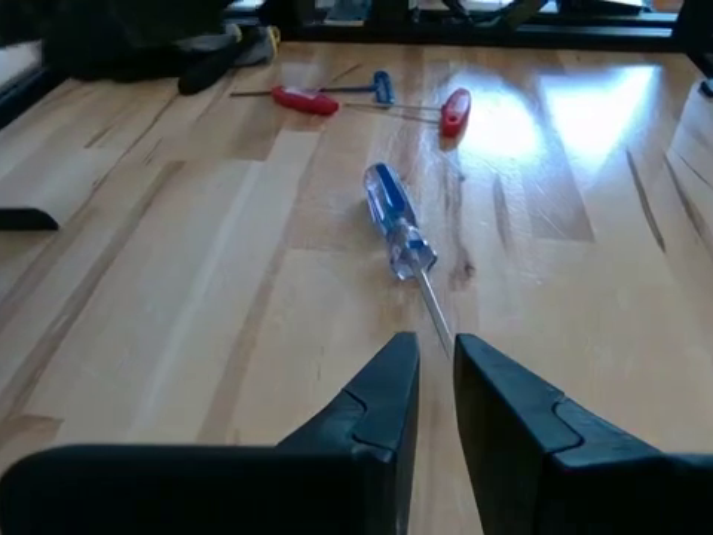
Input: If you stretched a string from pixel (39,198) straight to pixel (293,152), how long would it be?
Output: Approx. 21.1 cm.
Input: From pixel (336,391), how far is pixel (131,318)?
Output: Approx. 14.1 cm.
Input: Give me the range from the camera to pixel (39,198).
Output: Approx. 40.2 cm.
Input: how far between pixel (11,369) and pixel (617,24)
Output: Approx. 72.4 cm.
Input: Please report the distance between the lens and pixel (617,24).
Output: Approx. 60.1 cm.
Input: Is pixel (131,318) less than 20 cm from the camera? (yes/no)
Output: No.
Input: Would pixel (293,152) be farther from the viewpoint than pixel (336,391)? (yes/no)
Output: Yes.
